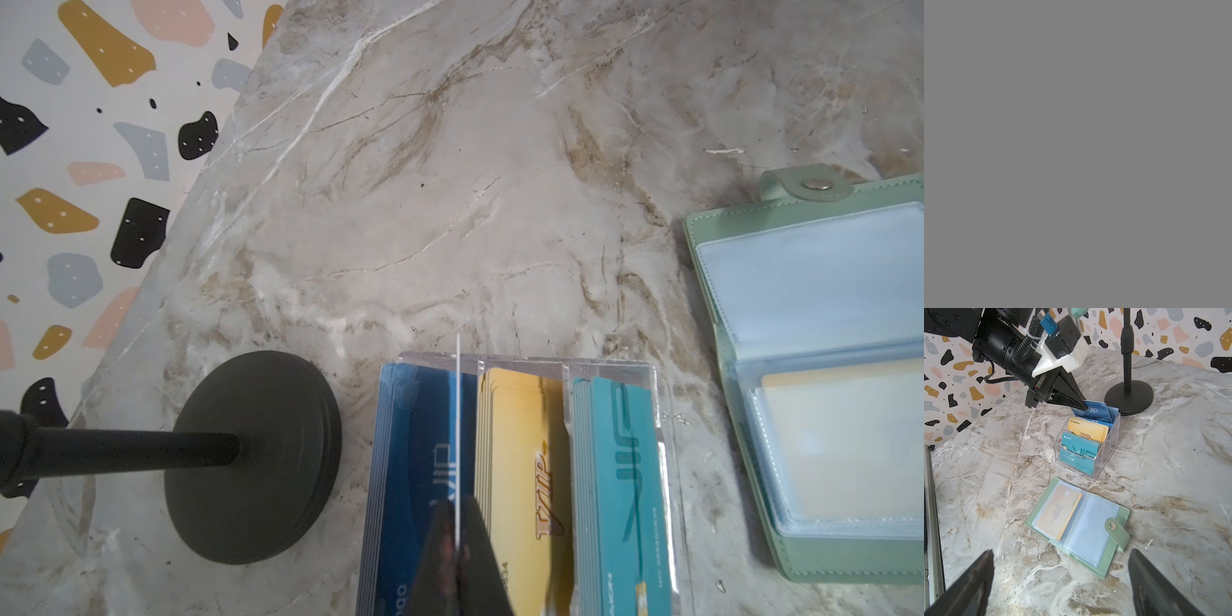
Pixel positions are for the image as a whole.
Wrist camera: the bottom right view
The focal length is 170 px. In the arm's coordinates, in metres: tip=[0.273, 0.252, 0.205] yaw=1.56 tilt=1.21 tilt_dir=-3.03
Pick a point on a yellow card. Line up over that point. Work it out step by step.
Yellow card: pixel (1059, 513)
Going straight down, the gripper lands at: (1100, 596)
Error right in the image: about -0.055 m
Error up in the image: about 0.110 m
Image right, in the arm's axes = (cos(yaw), sin(yaw)) = (cos(1.56), sin(1.56)) = (0.011, 1.000)
Image up, in the arm's axes = (-sin(yaw), cos(yaw)) = (-1.000, 0.011)
Move = error right * image right + error up * image up = -0.055 * (0.011, 1.000) + 0.110 * (-1.000, 0.011) = (-0.111, -0.054) m
New position = tip + move = (0.273, 0.252) + (-0.111, -0.054) = (0.162, 0.198) m
Length of the move = sqrt((-0.111)^2 + (-0.054)^2) = 0.123 m
Lined up before moving (within 0.02 m)? 0.123 >= 0.02, so no
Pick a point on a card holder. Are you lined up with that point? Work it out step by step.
Card holder: pixel (1124, 513)
Going straight down, the gripper lands at: (1100, 596)
Error right in the image: about 0.053 m
Error up in the image: about 0.097 m
Image right, in the arm's axes = (cos(yaw), sin(yaw)) = (cos(1.56), sin(1.56)) = (0.011, 1.000)
Image up, in the arm's axes = (-sin(yaw), cos(yaw)) = (-1.000, 0.011)
Move = error right * image right + error up * image up = 0.053 * (0.011, 1.000) + 0.097 * (-1.000, 0.011) = (-0.096, 0.054) m
New position = tip + move = (0.273, 0.252) + (-0.096, 0.054) = (0.177, 0.306) m
Length of the move = sqrt((-0.096)^2 + 0.054^2) = 0.110 m
Lined up (within 0.02 m)? 0.110 >= 0.02, so no
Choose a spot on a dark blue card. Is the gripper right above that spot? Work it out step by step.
Dark blue card: pixel (1096, 411)
Going straight down, the gripper lands at: (1100, 596)
Error right in the image: about 0.042 m (measured in the arm's xy plane; from this camera angle, the point appears left of the landing spot)
Error up in the image: about 0.275 m
Image right, in the arm's axes = (cos(yaw), sin(yaw)) = (cos(1.56), sin(1.56)) = (0.011, 1.000)
Image up, in the arm's axes = (-sin(yaw), cos(yaw)) = (-1.000, 0.011)
Move = error right * image right + error up * image up = 0.042 * (0.011, 1.000) + 0.275 * (-1.000, 0.011) = (-0.275, 0.045) m
New position = tip + move = (0.273, 0.252) + (-0.275, 0.045) = (-0.002, 0.297) m
Length of the move = sqrt((-0.275)^2 + 0.045^2) = 0.279 m
Lined up (within 0.02 m)? 0.279 >= 0.02, so no
